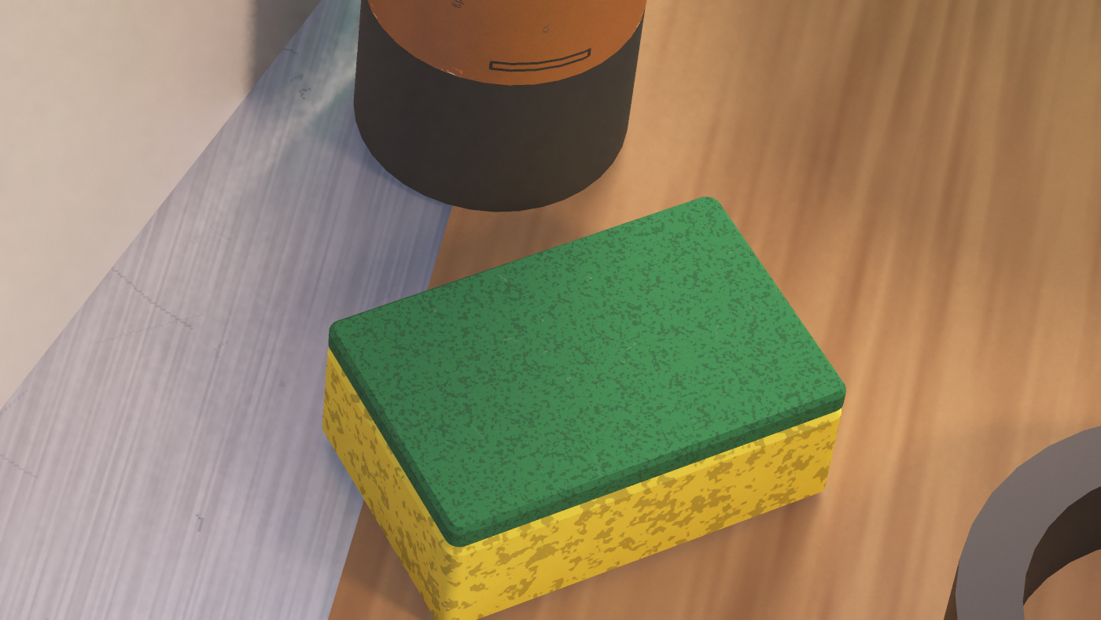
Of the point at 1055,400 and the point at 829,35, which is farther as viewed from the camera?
the point at 829,35

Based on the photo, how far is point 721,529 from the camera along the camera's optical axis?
88.3 cm

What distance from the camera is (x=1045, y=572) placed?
2.880ft

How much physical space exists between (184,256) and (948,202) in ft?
0.54

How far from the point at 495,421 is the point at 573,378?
0.063 feet

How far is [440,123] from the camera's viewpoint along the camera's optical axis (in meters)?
0.91

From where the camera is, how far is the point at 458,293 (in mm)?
872

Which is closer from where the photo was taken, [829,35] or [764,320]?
[764,320]

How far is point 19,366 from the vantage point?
0.89 metres

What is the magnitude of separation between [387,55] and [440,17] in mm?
25

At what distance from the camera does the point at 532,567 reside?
85.6 cm

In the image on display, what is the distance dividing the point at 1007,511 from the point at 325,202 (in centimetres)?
16.7

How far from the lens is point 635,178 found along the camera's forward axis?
0.94m

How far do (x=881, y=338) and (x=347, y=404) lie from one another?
0.12m

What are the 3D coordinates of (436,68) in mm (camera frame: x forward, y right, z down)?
(902, -23, -50)

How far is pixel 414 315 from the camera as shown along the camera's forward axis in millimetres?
868

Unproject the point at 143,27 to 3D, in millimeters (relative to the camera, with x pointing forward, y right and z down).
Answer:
(874, -81, -57)

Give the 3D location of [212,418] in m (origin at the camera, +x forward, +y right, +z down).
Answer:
(0.892, -0.069, 0.022)

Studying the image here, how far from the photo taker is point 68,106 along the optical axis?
854mm

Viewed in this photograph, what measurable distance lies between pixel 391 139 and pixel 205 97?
0.04 meters

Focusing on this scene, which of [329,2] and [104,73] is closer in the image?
[104,73]
